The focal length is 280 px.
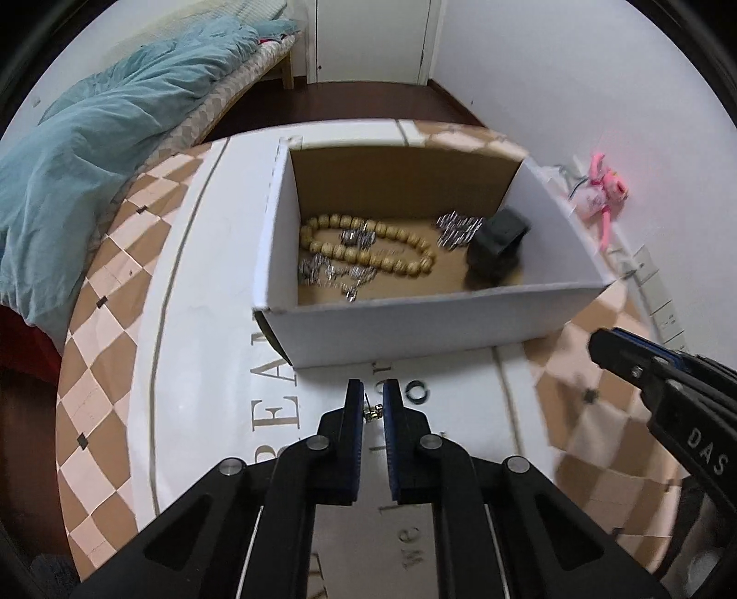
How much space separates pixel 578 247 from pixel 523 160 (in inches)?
3.30

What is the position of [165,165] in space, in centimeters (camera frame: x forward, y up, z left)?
(26.3, 19.7, 27.2)

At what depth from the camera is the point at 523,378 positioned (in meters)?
0.162

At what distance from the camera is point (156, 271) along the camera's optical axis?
0.183 metres

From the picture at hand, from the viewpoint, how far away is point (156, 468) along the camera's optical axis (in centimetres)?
11.6

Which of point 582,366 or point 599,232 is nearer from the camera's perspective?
point 582,366

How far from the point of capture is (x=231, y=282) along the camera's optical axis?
0.182 m

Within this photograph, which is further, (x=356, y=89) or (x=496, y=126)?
(x=356, y=89)

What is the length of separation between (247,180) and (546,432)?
0.329 m

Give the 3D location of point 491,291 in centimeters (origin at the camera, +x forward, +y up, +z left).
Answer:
(10.6, 0.9, -4.8)

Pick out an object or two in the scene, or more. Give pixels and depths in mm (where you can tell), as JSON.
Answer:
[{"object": "small gold earring", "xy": [373, 411], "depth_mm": 149}, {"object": "white cardboard box", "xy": [415, 332], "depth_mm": 128}, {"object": "wooden bead necklace", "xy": [364, 244]}, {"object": "blue duvet", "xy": [92, 161]}, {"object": "black watch", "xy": [498, 244], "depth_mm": 144}, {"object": "white lettered runner", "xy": [207, 369], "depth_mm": 151}]

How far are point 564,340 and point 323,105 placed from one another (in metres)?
1.755

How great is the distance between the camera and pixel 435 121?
1.300 meters

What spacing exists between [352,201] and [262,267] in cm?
11.8

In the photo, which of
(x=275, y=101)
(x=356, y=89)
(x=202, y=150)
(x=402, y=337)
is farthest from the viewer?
(x=356, y=89)

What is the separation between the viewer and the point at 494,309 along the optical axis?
0.391ft

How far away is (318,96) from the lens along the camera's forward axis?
4.676 ft

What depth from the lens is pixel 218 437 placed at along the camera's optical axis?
13.3cm
